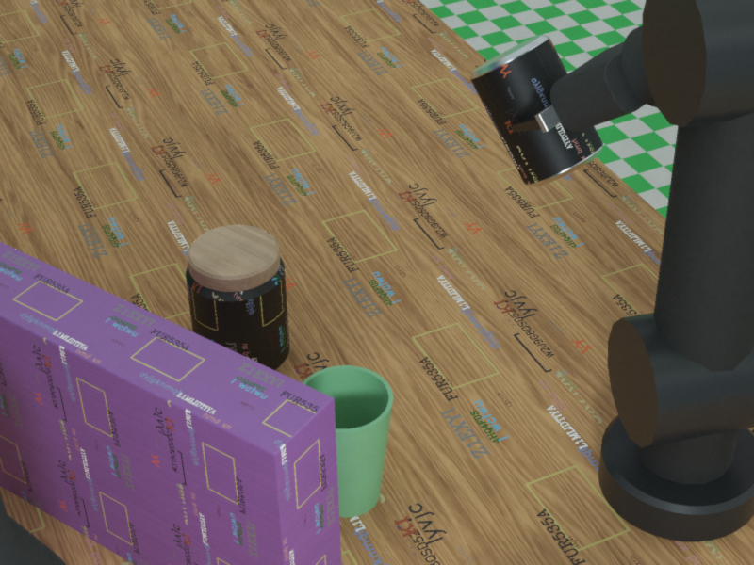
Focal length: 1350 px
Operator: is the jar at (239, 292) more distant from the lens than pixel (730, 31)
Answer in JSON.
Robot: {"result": true}
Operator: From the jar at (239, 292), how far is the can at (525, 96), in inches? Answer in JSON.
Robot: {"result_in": 11.5}
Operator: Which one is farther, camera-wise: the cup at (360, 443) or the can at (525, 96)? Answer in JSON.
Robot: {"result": "can"}
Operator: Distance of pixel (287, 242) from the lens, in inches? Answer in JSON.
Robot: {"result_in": 47.3}
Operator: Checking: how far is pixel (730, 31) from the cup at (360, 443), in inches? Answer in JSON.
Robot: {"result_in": 14.1}
